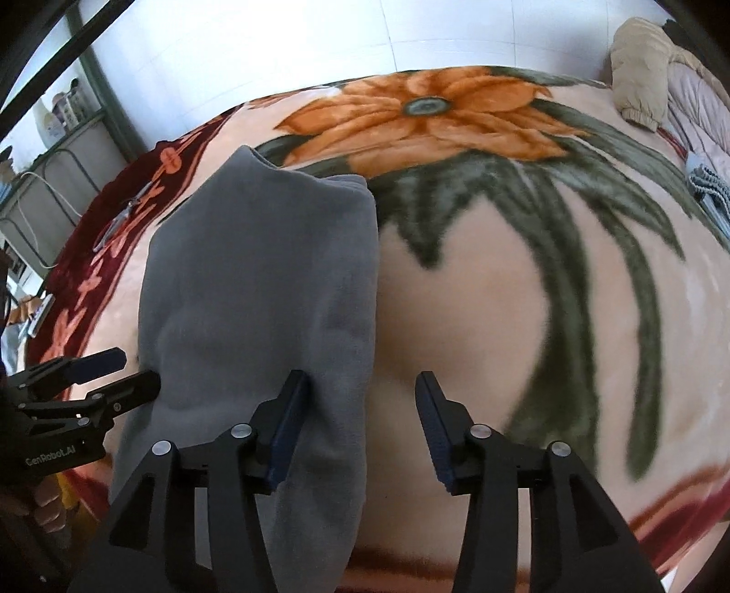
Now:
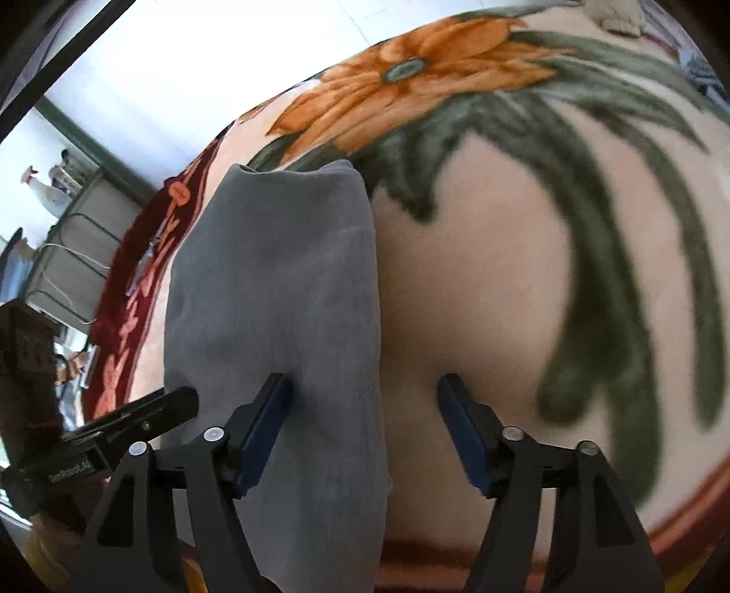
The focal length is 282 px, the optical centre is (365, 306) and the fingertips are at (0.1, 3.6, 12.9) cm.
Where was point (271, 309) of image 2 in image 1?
[266, 312]
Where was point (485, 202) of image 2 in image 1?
[485, 265]
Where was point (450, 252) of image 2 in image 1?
[446, 302]
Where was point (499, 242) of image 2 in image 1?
[490, 304]
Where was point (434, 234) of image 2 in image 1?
[435, 282]
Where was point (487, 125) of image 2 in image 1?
[498, 192]
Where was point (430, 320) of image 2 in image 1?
[417, 357]
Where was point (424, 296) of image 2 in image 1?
[417, 335]
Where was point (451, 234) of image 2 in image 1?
[450, 286]
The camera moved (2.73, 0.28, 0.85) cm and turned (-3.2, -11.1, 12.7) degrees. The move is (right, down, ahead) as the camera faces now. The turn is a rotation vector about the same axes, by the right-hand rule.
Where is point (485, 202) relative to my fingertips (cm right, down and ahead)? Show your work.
In image 1: (485, 265)
Lens distortion: too large to triangulate
Depth ≈ 11.9 cm
Right of the camera ≈ 5.7 cm
Down from the camera ≈ -5.0 cm
From the fingertips = (right, down, depth) - fingertips = (5.7, -5.0, 11.9) - (0.1, 3.6, 12.9) = (5.6, -8.6, -1.0) cm
Between the fingers? no
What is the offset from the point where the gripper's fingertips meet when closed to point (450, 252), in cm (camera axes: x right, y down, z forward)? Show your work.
In image 1: (446, 302)
Lens distortion: small
With the camera's turn undone = (446, 302) rotated by (3.2, 11.1, -12.7) degrees = (504, 260)
Disparity in x = 504 - 450 = 54 px
Pixels from centre = 504 - 365 = 139 px
Depth = (focal length * move right - pixels from centre * move ahead) / disparity = (282 * 2.73 - 139 * 0.85) / 54 = (769.86 - 118.15) / 54 = 651.71 / 54 = 12.1 cm
Right of the camera ≈ 3.8 cm
Down from the camera ≈ -2.4 cm
From the fingertips = (right, down, depth) - fingertips = (3.8, -2.4, 12.1) - (0.1, 3.6, 12.9) = (3.7, -6.0, -0.8) cm
Between the fingers? no
